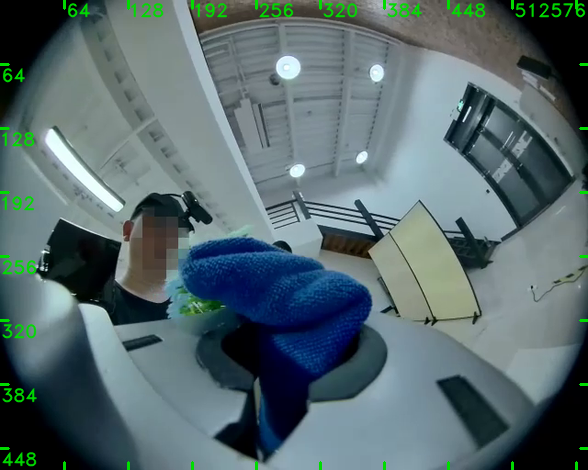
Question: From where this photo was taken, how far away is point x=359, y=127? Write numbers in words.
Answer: four hundred forty-six centimetres

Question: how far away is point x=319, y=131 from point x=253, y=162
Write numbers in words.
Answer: two hundred sixty-four centimetres

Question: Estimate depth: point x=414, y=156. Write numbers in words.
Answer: three hundred fifty-four centimetres

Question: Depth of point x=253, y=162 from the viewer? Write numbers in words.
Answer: four hundred sixty-four centimetres

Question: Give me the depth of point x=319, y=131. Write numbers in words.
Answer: four hundred thirty-three centimetres

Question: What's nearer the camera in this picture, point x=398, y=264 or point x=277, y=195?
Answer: point x=398, y=264

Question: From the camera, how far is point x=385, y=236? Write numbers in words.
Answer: two hundred forty-three centimetres

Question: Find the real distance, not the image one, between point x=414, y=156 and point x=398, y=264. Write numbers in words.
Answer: four hundred nine centimetres

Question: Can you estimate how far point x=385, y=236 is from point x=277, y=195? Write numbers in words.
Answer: four hundred forty-nine centimetres

